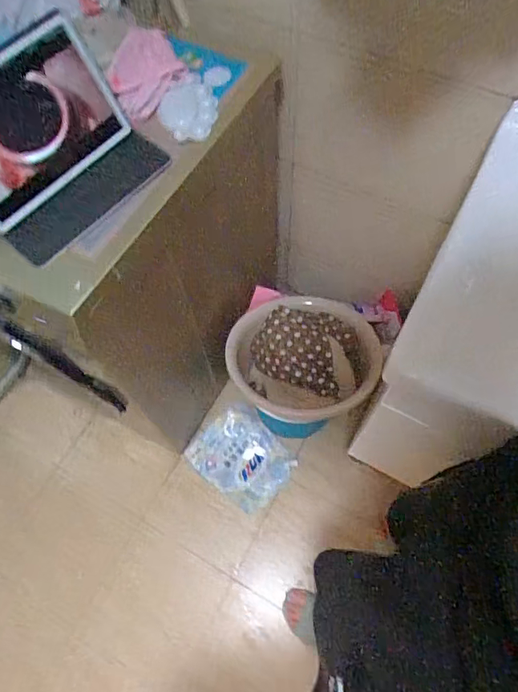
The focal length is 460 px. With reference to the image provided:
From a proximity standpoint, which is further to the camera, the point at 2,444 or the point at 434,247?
the point at 2,444

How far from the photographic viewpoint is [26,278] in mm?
652

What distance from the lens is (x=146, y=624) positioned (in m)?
1.167

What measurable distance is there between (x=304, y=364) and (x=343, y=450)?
0.445 m

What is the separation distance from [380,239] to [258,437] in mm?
658

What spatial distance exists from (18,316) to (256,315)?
1.909 feet

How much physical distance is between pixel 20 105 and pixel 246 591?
1180 mm

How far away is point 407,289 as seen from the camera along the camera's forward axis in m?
1.306

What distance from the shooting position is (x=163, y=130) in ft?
2.567

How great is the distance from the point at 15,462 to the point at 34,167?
1.081 m

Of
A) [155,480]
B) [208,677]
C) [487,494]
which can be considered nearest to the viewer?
[487,494]

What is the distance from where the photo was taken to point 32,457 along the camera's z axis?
1421 millimetres

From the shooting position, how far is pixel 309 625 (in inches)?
45.49

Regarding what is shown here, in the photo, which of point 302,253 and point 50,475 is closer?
point 302,253

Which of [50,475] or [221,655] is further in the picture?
[50,475]

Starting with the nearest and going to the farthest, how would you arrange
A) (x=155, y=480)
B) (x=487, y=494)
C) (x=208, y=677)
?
(x=487, y=494), (x=208, y=677), (x=155, y=480)

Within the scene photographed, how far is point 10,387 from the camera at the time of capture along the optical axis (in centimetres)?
150.1

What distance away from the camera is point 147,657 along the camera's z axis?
3.766 feet

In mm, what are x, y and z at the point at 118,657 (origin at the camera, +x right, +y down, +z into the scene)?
(-350, 772, 1141)

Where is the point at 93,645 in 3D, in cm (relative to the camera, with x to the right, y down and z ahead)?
(-41.2, 74.4, 114.1)

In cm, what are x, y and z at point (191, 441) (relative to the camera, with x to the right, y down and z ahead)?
(-20.1, 28.3, 136.5)

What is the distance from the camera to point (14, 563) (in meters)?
1.276

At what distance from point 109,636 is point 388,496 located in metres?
0.808
